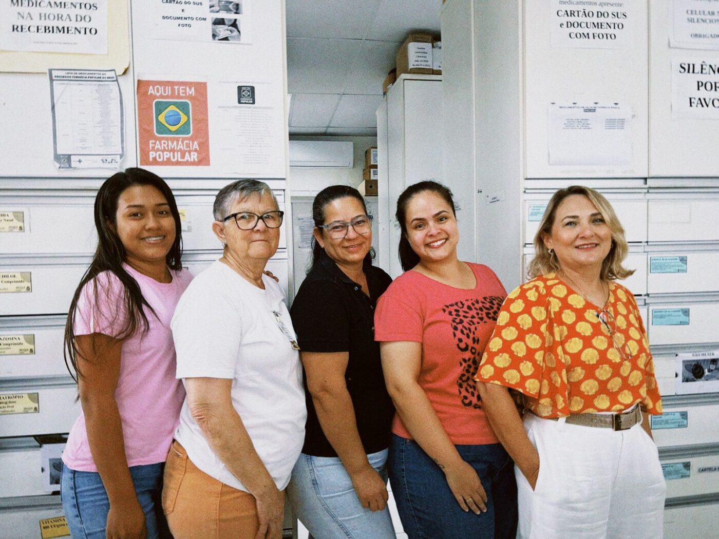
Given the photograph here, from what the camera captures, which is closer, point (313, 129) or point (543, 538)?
point (543, 538)

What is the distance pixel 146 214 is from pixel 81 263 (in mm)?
372

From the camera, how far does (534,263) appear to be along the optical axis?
1416mm

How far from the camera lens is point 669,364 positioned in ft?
5.75

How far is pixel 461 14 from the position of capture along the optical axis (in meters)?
2.09

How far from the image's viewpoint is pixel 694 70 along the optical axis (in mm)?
1717

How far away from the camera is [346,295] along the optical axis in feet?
4.20

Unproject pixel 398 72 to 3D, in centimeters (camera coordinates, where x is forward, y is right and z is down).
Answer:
(357, 30, -152)

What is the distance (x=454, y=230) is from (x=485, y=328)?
29 cm

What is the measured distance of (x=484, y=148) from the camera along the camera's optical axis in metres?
1.91

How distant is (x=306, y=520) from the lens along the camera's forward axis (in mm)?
1301

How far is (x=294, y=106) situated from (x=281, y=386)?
189 inches

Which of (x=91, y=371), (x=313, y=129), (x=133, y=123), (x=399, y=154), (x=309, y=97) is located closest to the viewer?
(x=91, y=371)

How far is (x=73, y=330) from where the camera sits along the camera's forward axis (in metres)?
1.10

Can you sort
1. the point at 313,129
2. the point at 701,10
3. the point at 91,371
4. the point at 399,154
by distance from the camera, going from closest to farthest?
the point at 91,371 → the point at 701,10 → the point at 399,154 → the point at 313,129

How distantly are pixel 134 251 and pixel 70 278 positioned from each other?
36 cm

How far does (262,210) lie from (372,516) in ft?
2.90

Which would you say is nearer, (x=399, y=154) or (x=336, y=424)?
(x=336, y=424)

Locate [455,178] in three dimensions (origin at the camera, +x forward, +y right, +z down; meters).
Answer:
(2.24, 0.46, -0.44)

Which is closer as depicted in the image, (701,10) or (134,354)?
(134,354)

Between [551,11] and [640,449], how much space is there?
1.43 meters

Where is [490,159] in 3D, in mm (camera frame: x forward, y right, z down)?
(1856, 523, -441)

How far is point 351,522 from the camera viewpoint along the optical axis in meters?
1.25
